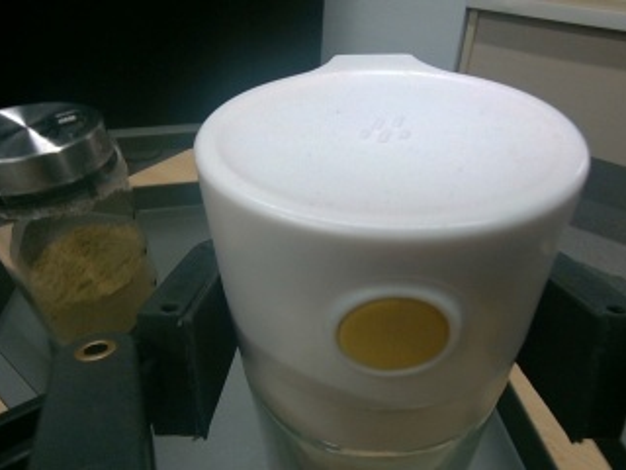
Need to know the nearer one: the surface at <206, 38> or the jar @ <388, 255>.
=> the jar @ <388, 255>
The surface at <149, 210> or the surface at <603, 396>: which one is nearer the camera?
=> the surface at <603, 396>
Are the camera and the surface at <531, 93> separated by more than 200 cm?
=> nope
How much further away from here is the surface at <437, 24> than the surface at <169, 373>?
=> 140.9 cm
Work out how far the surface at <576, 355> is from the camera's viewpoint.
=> 6.7 cm
